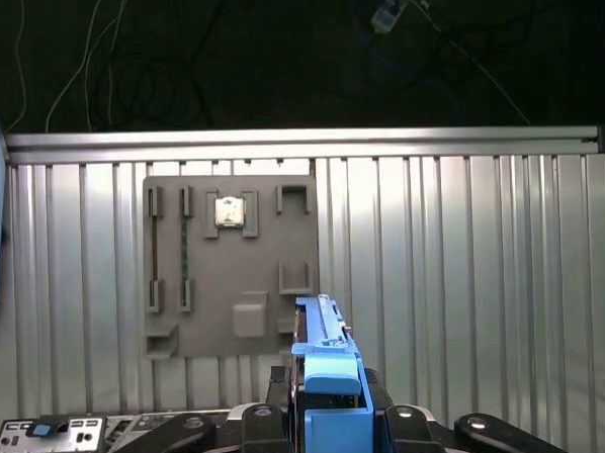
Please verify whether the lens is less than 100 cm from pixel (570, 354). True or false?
true

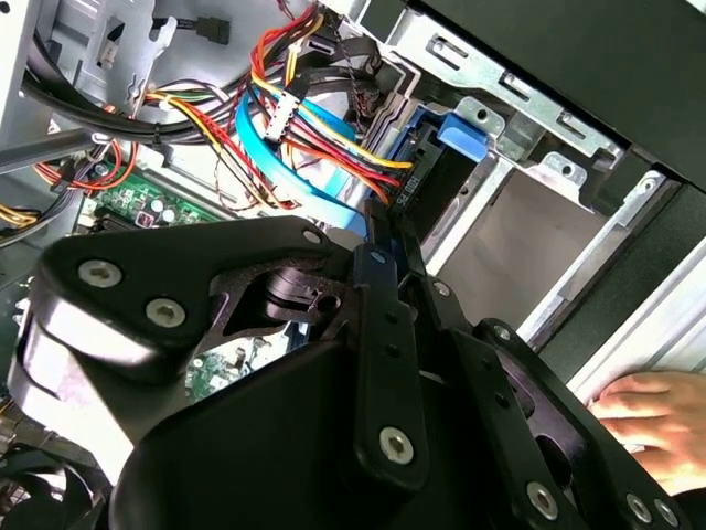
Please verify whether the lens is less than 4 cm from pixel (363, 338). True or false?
false

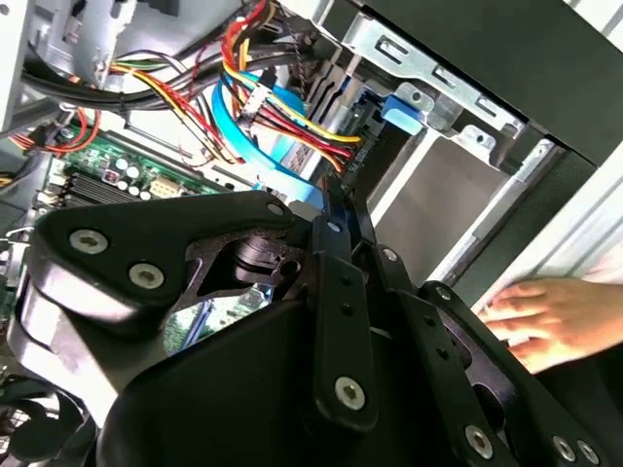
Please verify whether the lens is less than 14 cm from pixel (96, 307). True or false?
true

